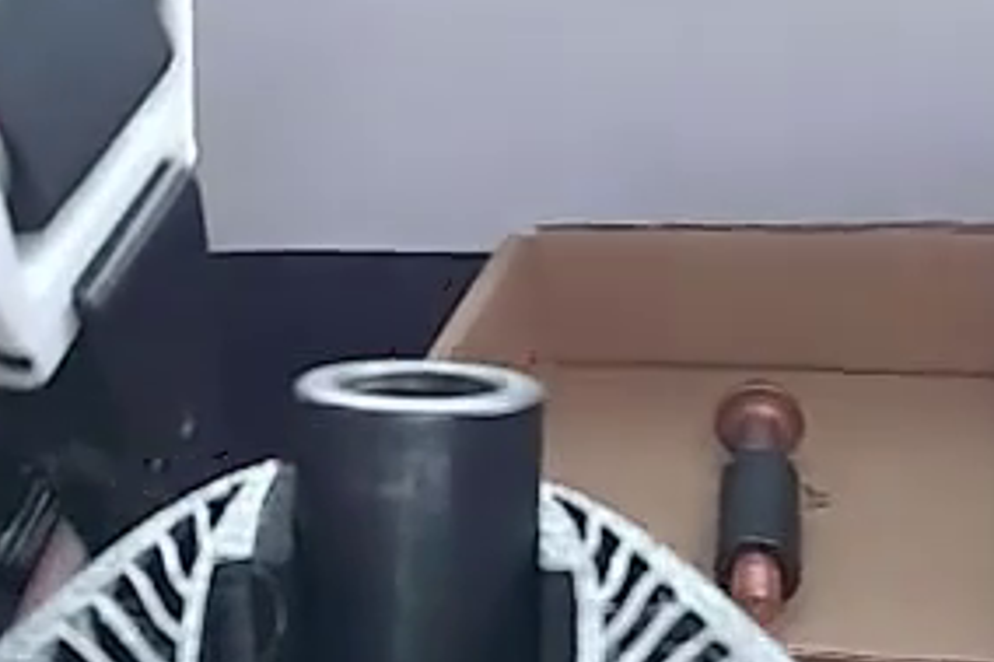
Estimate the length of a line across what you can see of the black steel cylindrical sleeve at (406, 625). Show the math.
Physical size: about 1.9 cm
Endpoints: (292, 625), (537, 625)
Size in pixels = 537 - 292 = 245 px
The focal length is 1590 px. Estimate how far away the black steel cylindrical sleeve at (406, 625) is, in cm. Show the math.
Depth = focal length * physical size / size in pixels = 1590 * 1.9 / 245 = 12.3 cm
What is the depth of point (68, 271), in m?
0.173
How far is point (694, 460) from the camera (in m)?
0.393
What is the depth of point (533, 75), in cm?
49.8
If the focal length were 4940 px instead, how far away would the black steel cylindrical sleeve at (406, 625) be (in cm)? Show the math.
Depth = focal length * physical size / size in pixels = 4940 * 1.9 / 245 = 38.3 cm
